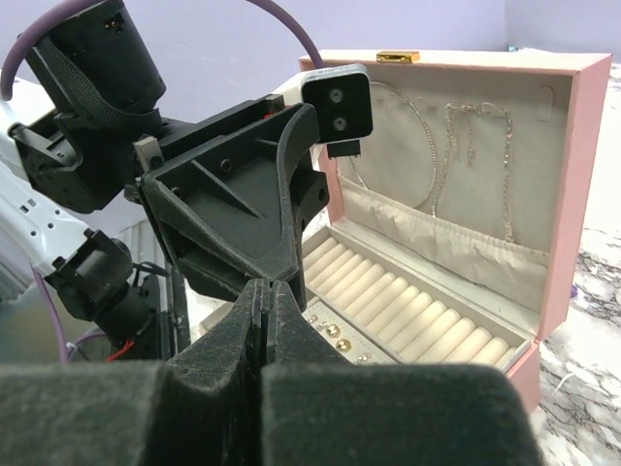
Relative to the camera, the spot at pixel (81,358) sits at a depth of 54.1 cm.
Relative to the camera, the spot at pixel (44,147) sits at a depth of 27.5 cm.
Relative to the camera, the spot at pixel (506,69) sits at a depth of 21.9 cm.
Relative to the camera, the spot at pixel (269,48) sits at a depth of 69.4 cm.
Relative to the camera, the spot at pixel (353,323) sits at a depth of 34.6 cm.
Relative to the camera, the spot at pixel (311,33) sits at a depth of 70.5 cm.
